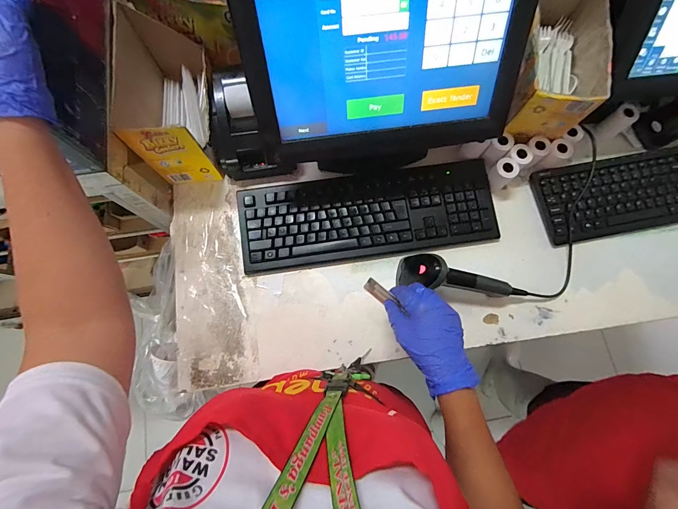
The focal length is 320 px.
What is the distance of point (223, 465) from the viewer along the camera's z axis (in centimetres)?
24.2

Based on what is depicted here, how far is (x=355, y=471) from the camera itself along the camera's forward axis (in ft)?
0.817

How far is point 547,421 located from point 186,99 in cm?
105.2

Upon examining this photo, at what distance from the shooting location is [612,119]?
605 mm

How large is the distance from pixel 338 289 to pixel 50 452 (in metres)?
0.401

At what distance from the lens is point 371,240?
559 mm

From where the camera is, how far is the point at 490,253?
1.884 feet

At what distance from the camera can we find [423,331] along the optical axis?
384 millimetres

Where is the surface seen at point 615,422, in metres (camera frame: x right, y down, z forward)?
(0.509, 0.309, 0.594)

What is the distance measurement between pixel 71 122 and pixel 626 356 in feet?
6.132

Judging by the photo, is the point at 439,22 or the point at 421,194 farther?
the point at 421,194

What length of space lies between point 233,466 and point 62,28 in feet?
1.724

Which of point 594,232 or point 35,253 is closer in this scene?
point 35,253

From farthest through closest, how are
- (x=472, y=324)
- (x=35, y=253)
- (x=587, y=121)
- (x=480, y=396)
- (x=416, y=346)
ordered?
(x=480, y=396) > (x=587, y=121) > (x=472, y=324) > (x=416, y=346) > (x=35, y=253)

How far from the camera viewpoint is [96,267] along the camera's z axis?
12.35 inches

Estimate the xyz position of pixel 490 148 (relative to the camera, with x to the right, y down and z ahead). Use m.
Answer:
(0.272, -0.190, 0.579)

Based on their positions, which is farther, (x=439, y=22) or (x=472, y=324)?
(x=472, y=324)

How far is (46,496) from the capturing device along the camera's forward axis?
193 mm

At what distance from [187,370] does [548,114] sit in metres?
0.710

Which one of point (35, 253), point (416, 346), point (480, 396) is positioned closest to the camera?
point (35, 253)

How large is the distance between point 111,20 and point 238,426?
0.605 meters

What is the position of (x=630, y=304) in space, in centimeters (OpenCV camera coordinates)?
(49.5, 8.5, 54.8)

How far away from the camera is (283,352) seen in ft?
1.746
